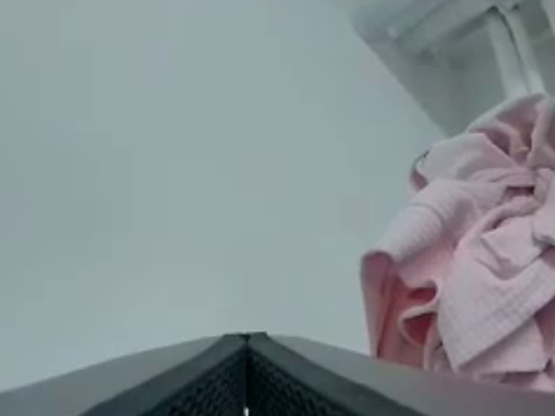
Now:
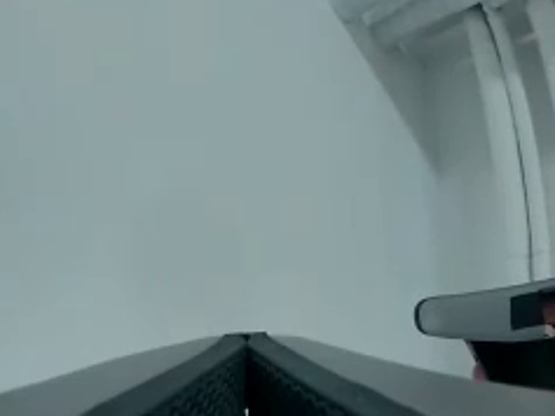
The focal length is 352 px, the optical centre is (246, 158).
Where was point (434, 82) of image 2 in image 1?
[470, 84]
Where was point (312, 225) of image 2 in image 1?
[334, 225]
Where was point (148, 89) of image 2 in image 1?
[184, 121]
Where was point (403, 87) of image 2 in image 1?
[435, 92]
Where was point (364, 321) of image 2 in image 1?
hidden
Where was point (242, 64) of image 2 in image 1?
[264, 92]
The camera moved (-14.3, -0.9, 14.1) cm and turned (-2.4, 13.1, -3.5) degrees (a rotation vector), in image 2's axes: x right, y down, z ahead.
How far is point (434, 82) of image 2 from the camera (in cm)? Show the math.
Same point in image 1: (470, 84)
Lens distortion: too large to triangulate
Depth by eye ≈ 133.8 cm
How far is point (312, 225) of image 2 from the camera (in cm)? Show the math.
Same point in image 1: (334, 225)
Lens distortion: small
With the camera's turn undone = (334, 225) rotated by (2.4, -13.1, 3.5) degrees = (248, 211)
Shift in x = 248 - 312 = -64 px
Pixels from centre = 248 - 246 = 2 px
Depth = (focal length * move right - pixels from centre * move ahead) / shift = (352 * (-14.3) - 2 * 14.1) / (-64) = (-5033.6 - 28.2) / (-64) = -5061.8 / (-64) = 79.1 cm
